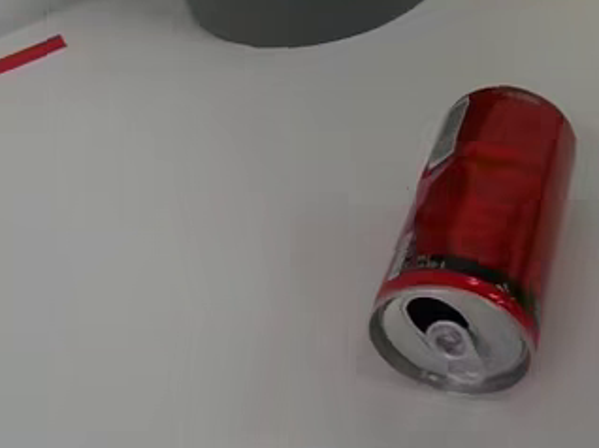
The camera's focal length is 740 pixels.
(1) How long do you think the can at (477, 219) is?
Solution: That's around 11.1 cm.
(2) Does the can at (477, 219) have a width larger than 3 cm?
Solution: yes
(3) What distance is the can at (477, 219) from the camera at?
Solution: Estimated at 22.8 cm.
